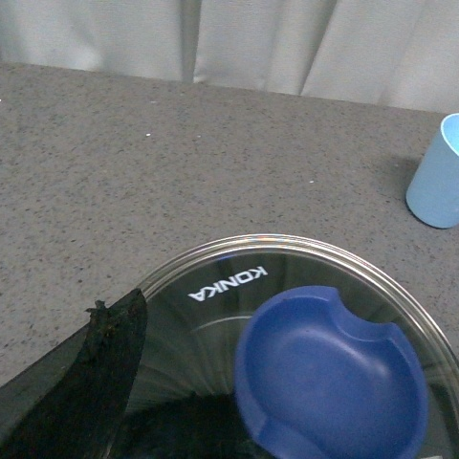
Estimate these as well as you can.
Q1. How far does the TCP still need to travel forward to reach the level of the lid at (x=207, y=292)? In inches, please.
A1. Around 2.5 in.

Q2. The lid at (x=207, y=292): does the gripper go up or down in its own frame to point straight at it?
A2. Down.

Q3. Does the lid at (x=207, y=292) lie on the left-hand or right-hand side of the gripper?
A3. Left.

